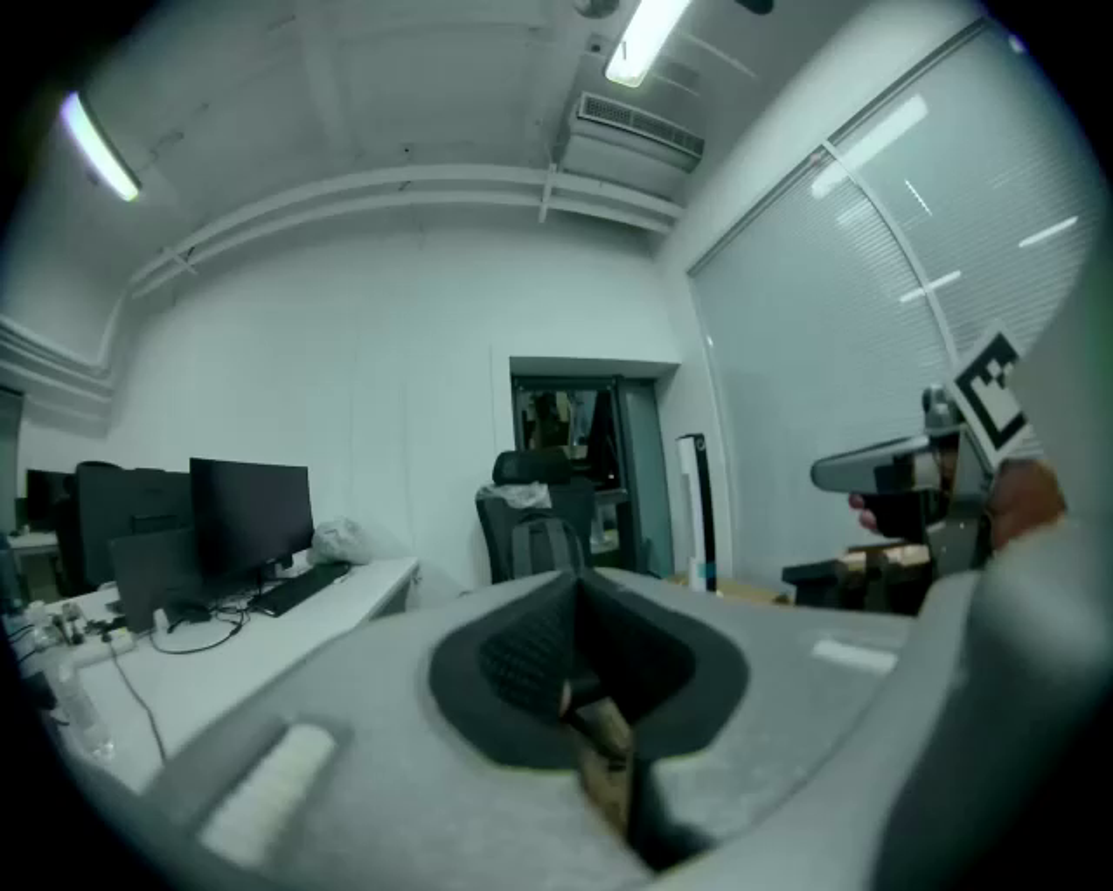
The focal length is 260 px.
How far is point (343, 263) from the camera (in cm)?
118.9
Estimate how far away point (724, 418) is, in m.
1.396
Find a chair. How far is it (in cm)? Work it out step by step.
Position in the image: (524, 475)
Endpoints: (480, 520), (593, 502)
Apparent size = √((593 - 480)² + (520 - 502)²) = 114 px
Physical size ≈ 49.0 cm
Distance from the camera = focal length × physical size / apparent size = 260 × 49.0 / 114 = 111.8 cm
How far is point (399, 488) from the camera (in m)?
1.167
